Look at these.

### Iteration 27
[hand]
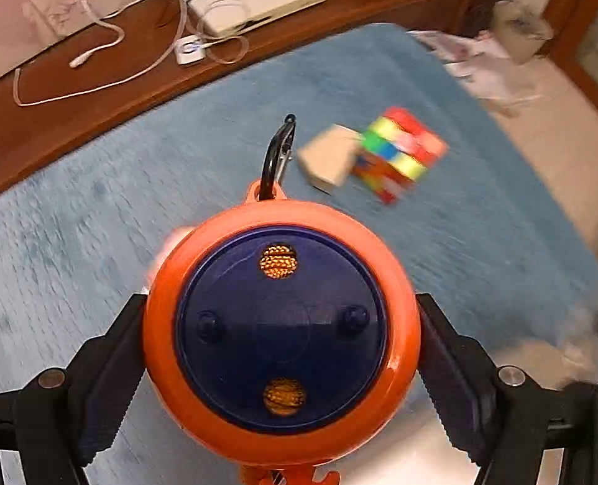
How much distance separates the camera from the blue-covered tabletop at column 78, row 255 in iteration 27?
Approx. 31.9 cm.
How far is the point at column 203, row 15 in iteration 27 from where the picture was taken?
Approx. 77.1 cm.

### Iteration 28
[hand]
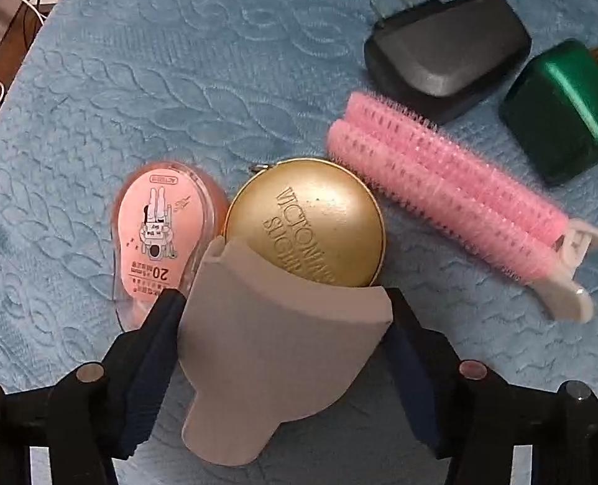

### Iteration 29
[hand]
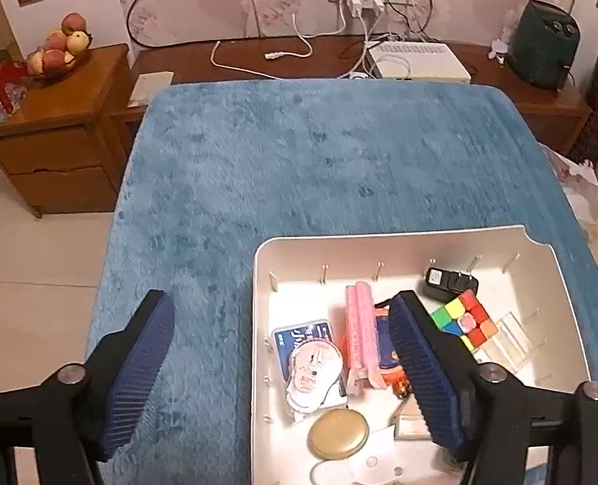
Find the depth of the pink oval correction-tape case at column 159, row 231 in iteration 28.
Approx. 13.0 cm.
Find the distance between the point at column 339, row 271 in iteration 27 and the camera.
Approx. 9.8 cm.
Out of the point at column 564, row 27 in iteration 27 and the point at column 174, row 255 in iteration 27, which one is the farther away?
The point at column 564, row 27 in iteration 27.
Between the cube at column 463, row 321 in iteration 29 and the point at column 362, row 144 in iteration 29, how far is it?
Approx. 30.0 cm.
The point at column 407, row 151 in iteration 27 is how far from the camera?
Approx. 30.0 cm.
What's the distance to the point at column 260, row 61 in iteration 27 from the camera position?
Approx. 80.5 cm.
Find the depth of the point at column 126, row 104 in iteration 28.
Approx. 15.7 cm.
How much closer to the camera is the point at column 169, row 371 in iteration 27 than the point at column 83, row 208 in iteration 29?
111.8 cm.
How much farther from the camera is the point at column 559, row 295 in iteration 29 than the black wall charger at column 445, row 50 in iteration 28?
22.1 cm.
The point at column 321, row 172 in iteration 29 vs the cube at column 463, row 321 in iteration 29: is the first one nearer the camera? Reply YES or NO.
NO.
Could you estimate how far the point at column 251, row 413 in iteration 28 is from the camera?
Approx. 10.9 cm.
